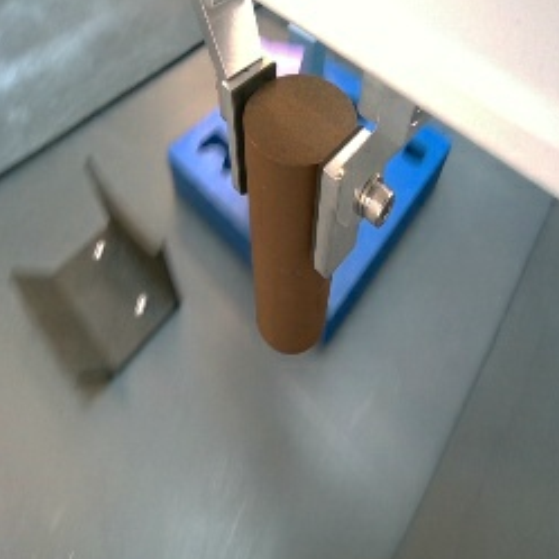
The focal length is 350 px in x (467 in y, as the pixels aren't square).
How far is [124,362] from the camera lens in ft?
1.065

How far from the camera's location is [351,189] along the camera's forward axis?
10.9 centimetres

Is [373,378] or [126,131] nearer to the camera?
[373,378]

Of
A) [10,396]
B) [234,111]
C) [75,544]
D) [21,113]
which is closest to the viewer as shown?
[234,111]

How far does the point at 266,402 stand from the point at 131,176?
0.909 ft

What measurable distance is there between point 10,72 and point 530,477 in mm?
617

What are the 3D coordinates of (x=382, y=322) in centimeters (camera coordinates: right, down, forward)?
(10.4, 3.2, 35.3)

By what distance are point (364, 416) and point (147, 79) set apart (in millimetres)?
467

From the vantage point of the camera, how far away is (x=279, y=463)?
29.4 centimetres

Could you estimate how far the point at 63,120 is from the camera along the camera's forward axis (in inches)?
18.10

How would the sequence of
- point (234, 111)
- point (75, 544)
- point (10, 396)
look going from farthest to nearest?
point (10, 396) > point (75, 544) > point (234, 111)

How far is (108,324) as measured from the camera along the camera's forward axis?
0.339m

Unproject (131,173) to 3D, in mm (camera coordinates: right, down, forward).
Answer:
(-187, -100, 437)

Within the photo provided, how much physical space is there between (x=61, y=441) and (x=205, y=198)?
0.699 ft

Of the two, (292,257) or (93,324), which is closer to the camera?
(292,257)

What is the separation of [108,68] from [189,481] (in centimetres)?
43.7

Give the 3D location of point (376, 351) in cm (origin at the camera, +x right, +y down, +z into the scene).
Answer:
(9.3, 5.2, 33.9)

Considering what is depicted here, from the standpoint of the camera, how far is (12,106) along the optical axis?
16.92 inches

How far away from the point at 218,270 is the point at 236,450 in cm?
14.3

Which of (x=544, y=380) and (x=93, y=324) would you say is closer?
(x=544, y=380)

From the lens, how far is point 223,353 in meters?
0.336

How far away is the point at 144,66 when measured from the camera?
0.514 metres

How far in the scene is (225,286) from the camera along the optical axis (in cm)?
36.8
